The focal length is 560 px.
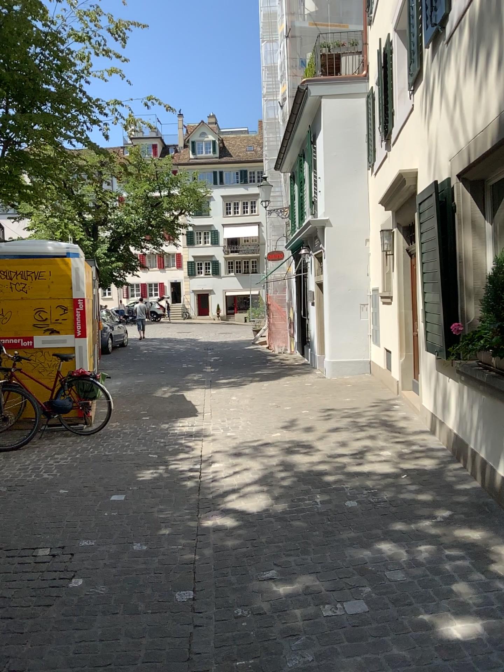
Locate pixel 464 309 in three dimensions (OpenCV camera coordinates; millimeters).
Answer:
(1759, -202, 4660)

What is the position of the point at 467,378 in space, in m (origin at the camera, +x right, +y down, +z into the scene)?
(1.60, 0.33, 4.20)

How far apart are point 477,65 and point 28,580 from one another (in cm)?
428

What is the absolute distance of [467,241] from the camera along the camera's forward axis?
459cm

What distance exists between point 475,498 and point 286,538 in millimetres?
1379

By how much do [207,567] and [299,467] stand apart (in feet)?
6.05

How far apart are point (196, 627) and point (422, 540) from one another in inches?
57.2

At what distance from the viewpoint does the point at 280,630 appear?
2.59 m

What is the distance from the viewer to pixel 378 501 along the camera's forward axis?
13.1 ft

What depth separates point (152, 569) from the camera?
10.7ft

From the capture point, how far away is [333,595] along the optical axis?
111 inches

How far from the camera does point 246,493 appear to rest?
4.42 m

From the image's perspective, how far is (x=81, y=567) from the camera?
10.8 feet

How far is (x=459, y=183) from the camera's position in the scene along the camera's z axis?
4.52 metres

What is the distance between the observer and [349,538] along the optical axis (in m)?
3.46

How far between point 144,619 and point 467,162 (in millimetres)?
3616

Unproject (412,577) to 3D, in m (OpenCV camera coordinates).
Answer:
(0.83, 1.27, 2.93)
